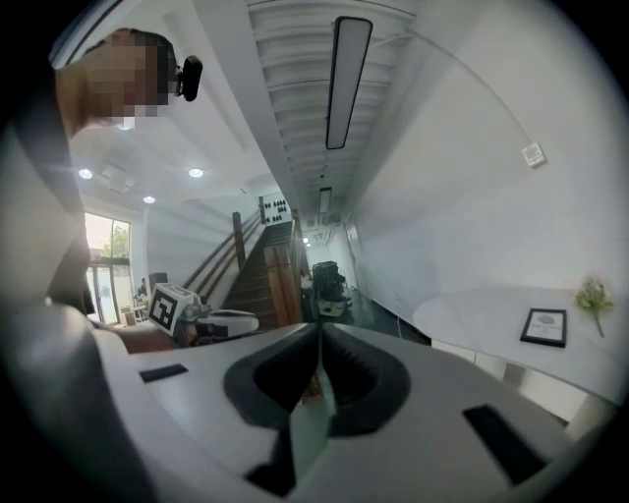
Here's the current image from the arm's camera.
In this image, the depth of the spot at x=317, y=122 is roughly 136cm.
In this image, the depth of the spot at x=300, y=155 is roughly 189cm.
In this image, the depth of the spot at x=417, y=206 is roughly 120cm.
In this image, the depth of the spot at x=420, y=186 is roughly 109cm.
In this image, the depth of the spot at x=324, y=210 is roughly 345cm.
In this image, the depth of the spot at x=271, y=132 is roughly 119cm.
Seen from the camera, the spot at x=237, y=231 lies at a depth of 329cm.
